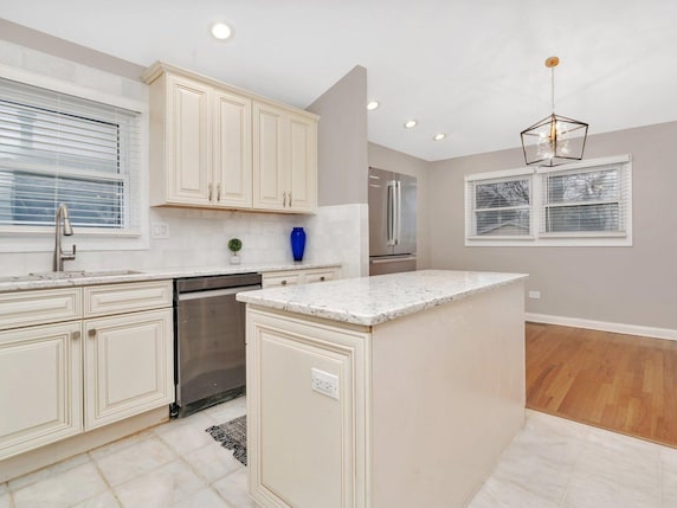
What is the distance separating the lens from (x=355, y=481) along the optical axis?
108 cm

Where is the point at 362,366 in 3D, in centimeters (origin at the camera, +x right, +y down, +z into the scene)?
(7, 33, 105)

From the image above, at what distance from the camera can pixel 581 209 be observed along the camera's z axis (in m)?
4.42

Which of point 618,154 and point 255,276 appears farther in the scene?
point 618,154

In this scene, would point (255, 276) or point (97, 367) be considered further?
point (255, 276)

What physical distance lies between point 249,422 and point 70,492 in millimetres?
970

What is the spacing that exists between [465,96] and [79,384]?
4.05 m

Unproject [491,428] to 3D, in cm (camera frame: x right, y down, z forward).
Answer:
(77, 87, 179)

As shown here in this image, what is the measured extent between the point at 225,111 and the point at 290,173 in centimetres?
74

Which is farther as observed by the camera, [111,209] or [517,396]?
[111,209]

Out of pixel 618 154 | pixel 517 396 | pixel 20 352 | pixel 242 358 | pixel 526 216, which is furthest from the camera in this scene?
pixel 526 216

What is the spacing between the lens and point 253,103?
9.87 ft

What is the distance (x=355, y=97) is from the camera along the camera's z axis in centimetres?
321

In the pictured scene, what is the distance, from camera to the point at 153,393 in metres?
2.21

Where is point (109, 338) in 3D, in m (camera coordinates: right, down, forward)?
(-1.26, 0.46, 2.05)

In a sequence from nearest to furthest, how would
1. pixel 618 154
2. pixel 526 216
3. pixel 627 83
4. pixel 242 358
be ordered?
pixel 242 358
pixel 627 83
pixel 618 154
pixel 526 216

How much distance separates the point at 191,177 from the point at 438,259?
4.05m

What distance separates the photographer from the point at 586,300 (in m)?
4.35

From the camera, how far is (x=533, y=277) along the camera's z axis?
477 cm

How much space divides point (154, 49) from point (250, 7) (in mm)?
743

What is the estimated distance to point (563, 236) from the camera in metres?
4.50

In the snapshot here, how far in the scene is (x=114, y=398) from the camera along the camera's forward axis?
2065mm

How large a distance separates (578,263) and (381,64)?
3350mm
